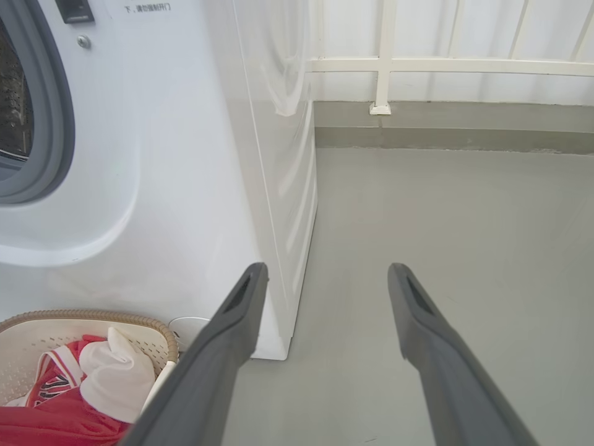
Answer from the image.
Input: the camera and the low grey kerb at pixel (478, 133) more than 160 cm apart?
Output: no
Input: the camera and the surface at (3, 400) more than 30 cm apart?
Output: yes
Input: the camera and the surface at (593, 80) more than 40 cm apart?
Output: yes
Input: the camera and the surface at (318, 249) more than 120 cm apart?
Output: no
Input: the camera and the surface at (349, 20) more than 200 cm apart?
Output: no
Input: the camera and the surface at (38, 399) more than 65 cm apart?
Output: no
